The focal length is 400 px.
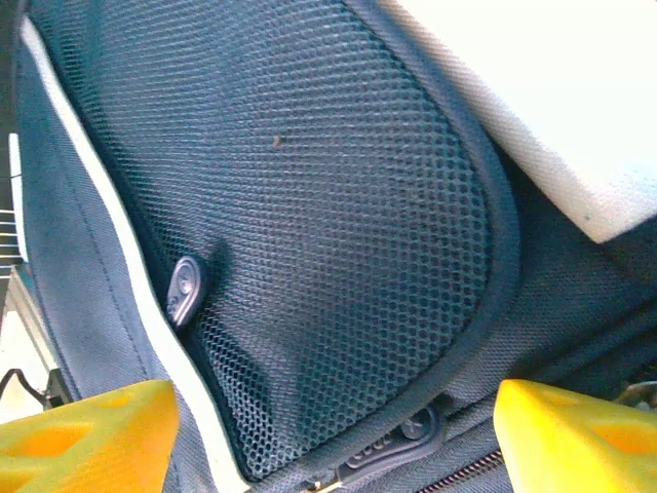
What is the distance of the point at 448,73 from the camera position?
8.4 centimetres

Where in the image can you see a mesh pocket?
(308, 205)

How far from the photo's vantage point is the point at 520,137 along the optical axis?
7.9 centimetres

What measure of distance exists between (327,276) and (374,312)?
1.4cm

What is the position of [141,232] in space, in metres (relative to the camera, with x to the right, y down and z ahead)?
(-0.064, -0.006, 0.135)

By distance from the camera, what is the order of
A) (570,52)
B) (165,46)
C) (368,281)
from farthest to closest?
1. (165,46)
2. (368,281)
3. (570,52)

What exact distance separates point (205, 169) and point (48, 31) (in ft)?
0.37

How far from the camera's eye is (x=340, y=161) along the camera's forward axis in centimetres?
9.3

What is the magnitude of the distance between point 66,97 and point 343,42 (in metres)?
0.13

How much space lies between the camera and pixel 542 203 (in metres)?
0.08

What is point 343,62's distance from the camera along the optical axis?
0.302 ft

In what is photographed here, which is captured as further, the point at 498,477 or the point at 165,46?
the point at 165,46

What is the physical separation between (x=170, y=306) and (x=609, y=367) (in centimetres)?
11.3

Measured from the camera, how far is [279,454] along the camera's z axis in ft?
0.33

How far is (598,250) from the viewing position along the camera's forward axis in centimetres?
8.1

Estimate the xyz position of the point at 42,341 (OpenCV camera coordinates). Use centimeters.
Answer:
(-37.1, 11.7, 51.3)

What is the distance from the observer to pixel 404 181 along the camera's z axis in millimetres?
86

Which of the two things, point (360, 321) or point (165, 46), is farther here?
point (165, 46)
